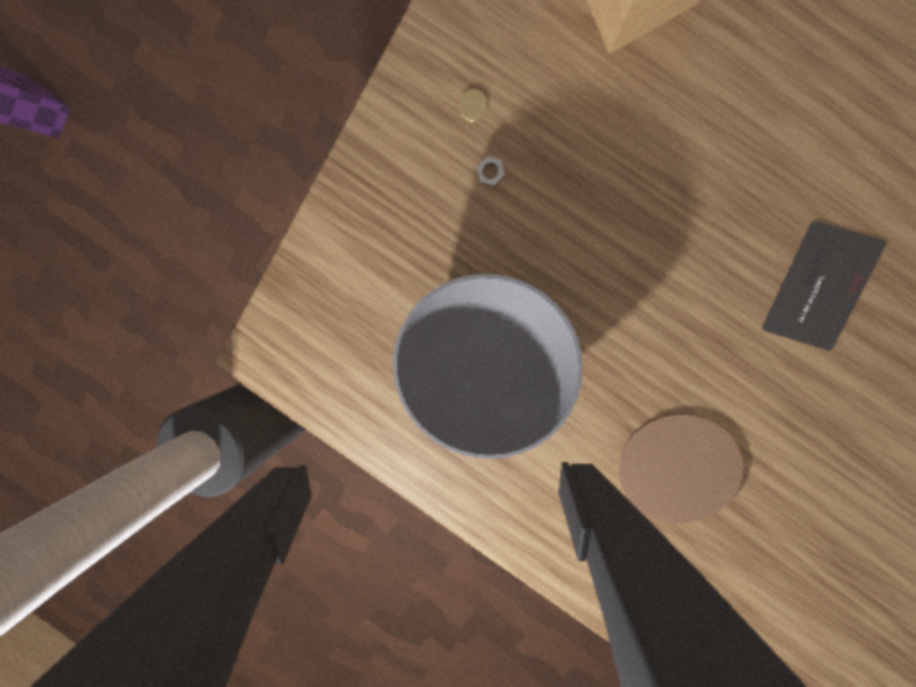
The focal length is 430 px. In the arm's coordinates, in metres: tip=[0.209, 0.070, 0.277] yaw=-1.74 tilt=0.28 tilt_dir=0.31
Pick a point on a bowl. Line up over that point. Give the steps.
Bowl: at (487, 365)
Where the gripper would land: (485, 347)
Gap right in the picture: about 0.002 m
Gap up in the picture: about -0.016 m
Picture right, in the arm's axes = (cos(yaw), sin(yaw)) = (cos(-1.74), sin(-1.74)) = (-0.168, -0.986)
Picture up, in the arm's axes = (-sin(yaw), cos(yaw)) = (0.986, -0.168)
Move = gap right * picture right + gap up * picture up = 0.002 * (-0.168, -0.986) + (-0.016) * (0.986, -0.168) = (-0.016, 0.001) m
Goal = tip + move = (0.209, 0.070) + (-0.016, 0.001) = (0.193, 0.071) m
Distance to move = sqrt((-0.016)^2 + 0.001^2) = 0.016 m
Lined up before moving (within 0.02 m)? 0.016 < 0.02, so yes
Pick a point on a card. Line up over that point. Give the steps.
Card: at (823, 285)
Where the gripper would land: (485, 347)
Gap right in the picture: about 0.253 m
Gap up in the picture: about 0.050 m
Picture right, in the arm's axes = (cos(yaw), sin(yaw)) = (cos(-1.74), sin(-1.74)) = (-0.168, -0.986)
Picture up, in the arm's axes = (-sin(yaw), cos(yaw)) = (0.986, -0.168)
Move = gap right * picture right + gap up * picture up = 0.253 * (-0.168, -0.986) + 0.050 * (0.986, -0.168) = (0.007, -0.258) m
Goal = tip + move = (0.209, 0.070) + (0.007, -0.258) = (0.216, -0.188) m
Distance to move = sqrt(0.007^2 + (-0.258)^2) = 0.258 m
Lined up before moving (within 0.02 m)? 0.258 >= 0.02, so no
